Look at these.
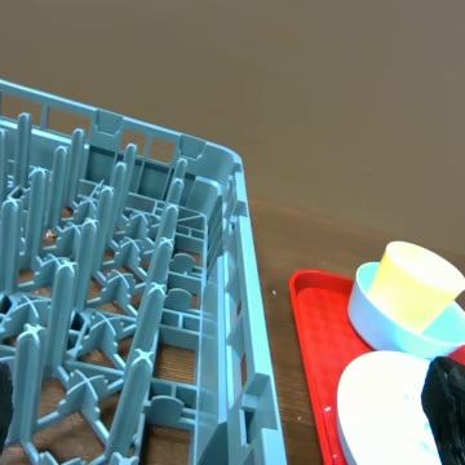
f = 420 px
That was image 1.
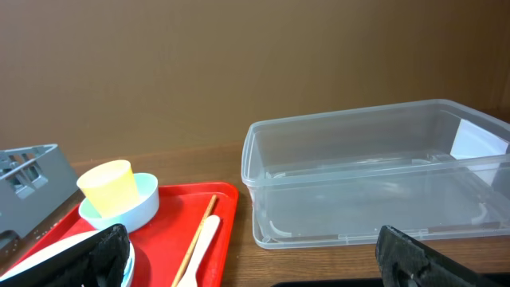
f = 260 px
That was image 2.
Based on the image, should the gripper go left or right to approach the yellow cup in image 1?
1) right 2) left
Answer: 1)
